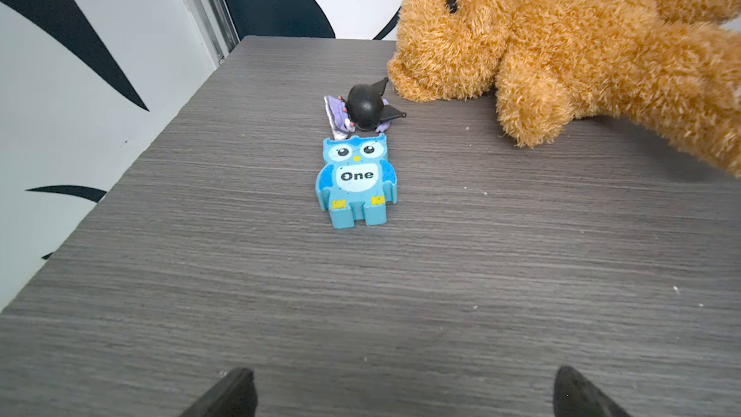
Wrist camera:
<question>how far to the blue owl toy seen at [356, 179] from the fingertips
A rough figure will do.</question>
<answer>14 cm</answer>
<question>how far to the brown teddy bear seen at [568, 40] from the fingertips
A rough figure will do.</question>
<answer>25 cm</answer>
